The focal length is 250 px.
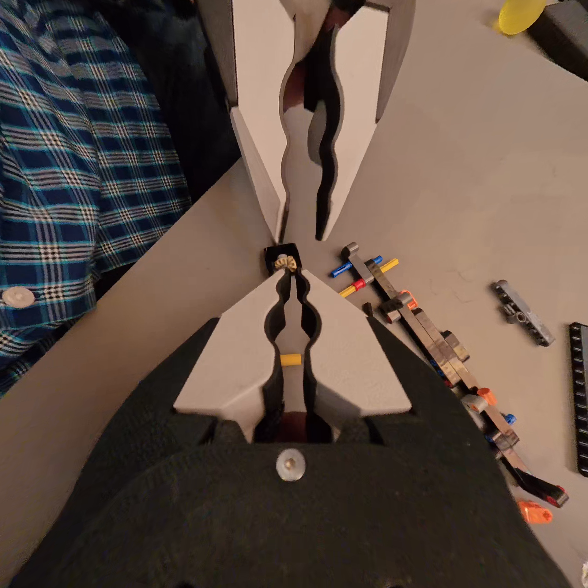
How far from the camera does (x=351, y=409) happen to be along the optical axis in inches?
2.55

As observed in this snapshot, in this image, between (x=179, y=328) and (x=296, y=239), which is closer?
(x=179, y=328)

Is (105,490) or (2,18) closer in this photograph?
(105,490)

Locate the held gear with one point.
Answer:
(290, 268)

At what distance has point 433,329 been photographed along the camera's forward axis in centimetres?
17.2

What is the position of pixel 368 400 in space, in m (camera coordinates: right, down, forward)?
(0.020, 0.028, 0.066)

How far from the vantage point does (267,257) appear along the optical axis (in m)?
0.174

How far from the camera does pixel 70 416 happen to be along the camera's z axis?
143mm

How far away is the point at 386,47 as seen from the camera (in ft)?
0.370

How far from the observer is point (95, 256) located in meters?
0.191

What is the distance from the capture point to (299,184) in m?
0.201

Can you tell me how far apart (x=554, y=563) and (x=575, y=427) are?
0.203 metres

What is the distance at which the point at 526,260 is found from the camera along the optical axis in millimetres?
202

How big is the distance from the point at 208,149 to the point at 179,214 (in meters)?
0.065

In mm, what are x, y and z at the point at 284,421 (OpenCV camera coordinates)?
(-6, 80, 154)

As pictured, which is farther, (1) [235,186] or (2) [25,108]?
(1) [235,186]

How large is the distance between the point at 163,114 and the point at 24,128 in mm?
111

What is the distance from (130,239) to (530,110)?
40.2 cm
